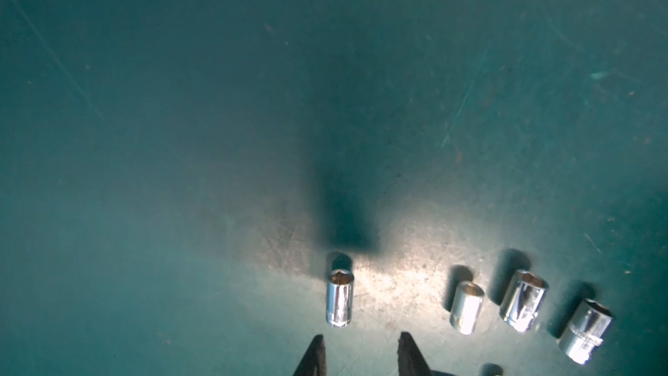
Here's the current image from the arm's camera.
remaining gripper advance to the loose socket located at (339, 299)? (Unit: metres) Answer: 0.011 metres
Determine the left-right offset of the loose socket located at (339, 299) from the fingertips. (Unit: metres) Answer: left 0.010 metres
